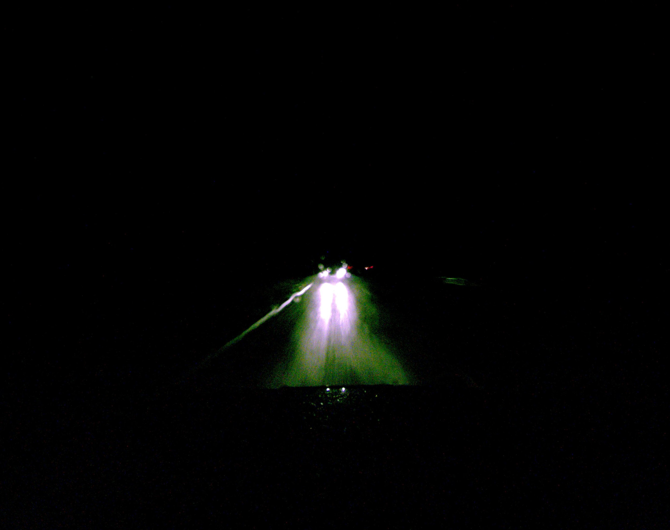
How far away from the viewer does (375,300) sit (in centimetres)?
1077

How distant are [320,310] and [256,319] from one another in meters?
2.57

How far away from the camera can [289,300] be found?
1067 centimetres

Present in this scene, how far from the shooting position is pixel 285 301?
10311 millimetres

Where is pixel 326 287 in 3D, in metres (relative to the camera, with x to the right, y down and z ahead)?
(-0.76, 1.49, 17.73)

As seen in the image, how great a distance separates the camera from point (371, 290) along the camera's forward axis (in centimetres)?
1530

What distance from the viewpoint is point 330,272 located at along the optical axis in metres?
24.3

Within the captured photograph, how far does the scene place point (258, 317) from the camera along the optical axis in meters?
7.14

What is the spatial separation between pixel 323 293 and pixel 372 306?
5315 millimetres

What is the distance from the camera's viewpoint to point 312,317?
7.75 m

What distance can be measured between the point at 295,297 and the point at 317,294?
2.17 metres

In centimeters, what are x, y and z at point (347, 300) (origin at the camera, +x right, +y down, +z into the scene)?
(54, 154, 1118)

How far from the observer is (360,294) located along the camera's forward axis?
13134 millimetres

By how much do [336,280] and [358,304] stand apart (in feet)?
48.0

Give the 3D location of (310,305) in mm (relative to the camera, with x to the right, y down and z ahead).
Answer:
(-1074, 1605, 9921)

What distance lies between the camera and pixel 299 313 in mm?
8427
